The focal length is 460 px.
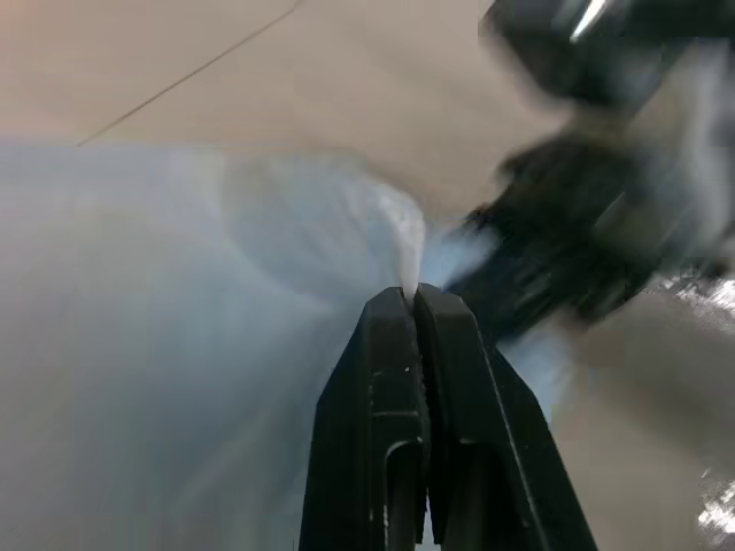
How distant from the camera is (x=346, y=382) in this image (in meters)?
0.065

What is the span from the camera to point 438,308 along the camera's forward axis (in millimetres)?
77

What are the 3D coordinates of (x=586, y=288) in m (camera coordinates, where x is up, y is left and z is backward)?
(-0.003, -0.066, -0.135)

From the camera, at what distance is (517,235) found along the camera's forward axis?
136mm

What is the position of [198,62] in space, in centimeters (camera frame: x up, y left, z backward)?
(12.4, 9.8, -25.9)

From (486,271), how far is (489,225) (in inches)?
0.58

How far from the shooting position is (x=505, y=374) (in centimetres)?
6.5

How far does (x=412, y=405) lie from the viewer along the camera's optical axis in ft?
0.198

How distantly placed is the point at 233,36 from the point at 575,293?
0.860 feet

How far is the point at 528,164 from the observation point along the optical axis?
0.134 meters

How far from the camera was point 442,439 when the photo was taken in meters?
0.059

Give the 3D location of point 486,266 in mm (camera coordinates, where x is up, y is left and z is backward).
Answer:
(3, -37, -141)

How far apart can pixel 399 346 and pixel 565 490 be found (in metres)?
0.029

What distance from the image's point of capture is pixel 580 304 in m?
0.138

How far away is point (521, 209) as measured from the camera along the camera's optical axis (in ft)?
0.440

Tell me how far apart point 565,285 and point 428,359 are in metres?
0.084
